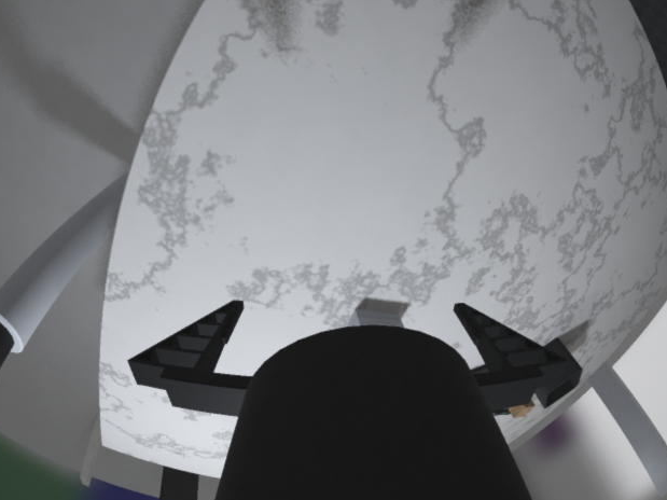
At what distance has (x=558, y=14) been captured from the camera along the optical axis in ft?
0.642

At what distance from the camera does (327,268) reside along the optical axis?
0.309 meters

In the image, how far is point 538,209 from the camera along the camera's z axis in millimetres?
314

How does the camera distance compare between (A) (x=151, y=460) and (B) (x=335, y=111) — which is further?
(A) (x=151, y=460)

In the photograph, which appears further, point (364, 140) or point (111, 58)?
point (111, 58)

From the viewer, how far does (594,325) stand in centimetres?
50.0

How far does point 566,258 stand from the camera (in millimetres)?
367

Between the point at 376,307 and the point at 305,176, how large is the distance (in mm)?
171

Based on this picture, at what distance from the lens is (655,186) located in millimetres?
334

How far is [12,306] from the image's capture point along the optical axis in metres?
0.275

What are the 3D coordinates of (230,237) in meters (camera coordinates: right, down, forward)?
(-0.094, -0.011, 0.275)

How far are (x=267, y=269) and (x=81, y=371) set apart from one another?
2000 millimetres

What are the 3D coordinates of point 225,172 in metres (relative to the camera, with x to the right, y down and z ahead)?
(-0.089, -0.064, 0.244)

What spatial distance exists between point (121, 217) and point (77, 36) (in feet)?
3.402

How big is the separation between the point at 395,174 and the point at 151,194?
21.7 centimetres

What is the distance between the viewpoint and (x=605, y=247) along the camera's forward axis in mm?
376

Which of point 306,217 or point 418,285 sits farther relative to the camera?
point 418,285

